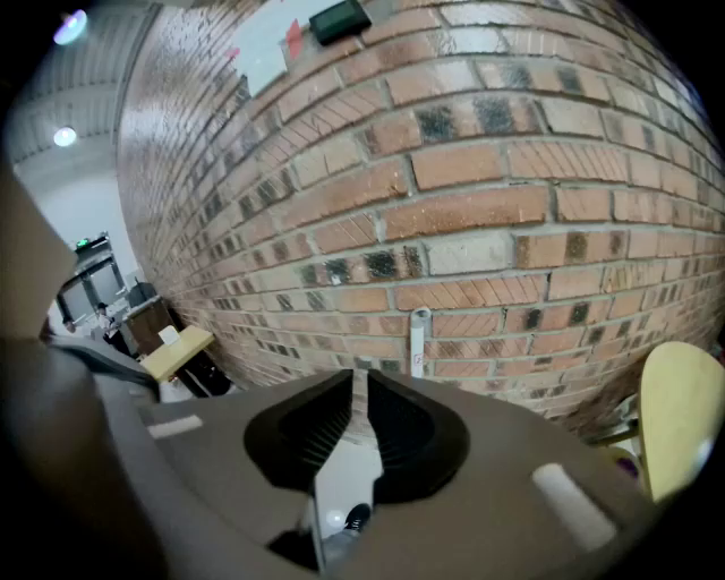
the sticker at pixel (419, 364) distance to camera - 11.5in
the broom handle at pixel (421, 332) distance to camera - 10.6in
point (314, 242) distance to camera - 11.1in
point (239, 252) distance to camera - 14.4in
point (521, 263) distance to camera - 7.1in
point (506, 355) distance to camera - 9.6in
